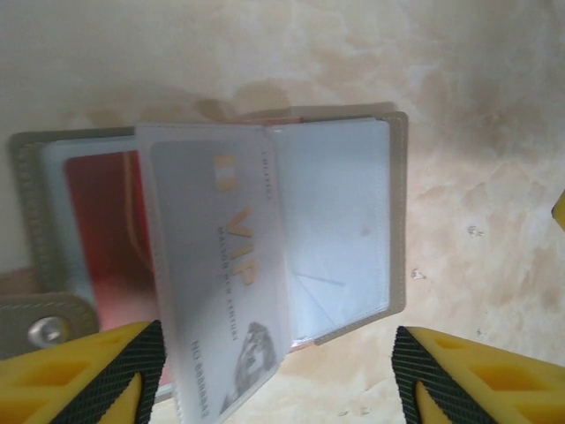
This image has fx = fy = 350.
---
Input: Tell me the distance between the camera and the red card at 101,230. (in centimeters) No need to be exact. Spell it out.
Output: eleven centimetres
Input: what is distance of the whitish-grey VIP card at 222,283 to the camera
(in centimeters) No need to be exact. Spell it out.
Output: twelve centimetres
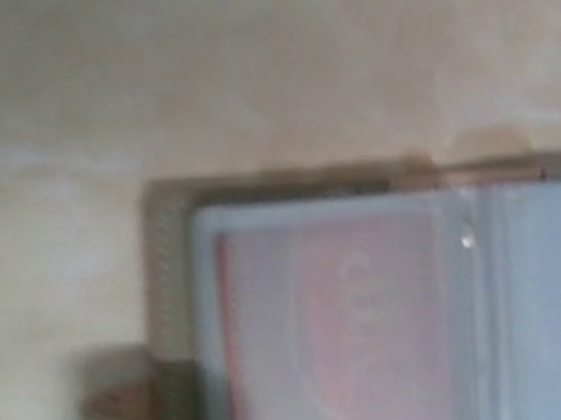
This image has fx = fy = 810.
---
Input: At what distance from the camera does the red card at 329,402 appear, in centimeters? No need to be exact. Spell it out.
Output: nineteen centimetres
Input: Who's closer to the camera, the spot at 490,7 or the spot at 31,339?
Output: the spot at 31,339
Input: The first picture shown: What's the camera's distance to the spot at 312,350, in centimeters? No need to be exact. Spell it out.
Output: seventeen centimetres
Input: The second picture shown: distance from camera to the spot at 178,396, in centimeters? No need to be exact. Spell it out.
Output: eighteen centimetres
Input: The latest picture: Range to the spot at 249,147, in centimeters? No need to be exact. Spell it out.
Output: nineteen centimetres
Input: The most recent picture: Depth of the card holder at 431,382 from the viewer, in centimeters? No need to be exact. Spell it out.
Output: twenty centimetres
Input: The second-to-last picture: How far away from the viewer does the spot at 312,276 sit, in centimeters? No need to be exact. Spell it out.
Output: fifteen centimetres
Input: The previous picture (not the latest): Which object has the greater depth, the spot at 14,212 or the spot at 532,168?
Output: the spot at 532,168
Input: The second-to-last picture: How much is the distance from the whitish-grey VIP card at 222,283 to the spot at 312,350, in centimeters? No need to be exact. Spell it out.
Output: eight centimetres
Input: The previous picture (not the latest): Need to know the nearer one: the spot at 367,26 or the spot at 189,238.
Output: the spot at 189,238
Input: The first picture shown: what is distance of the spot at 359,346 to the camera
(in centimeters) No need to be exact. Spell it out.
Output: eighteen centimetres
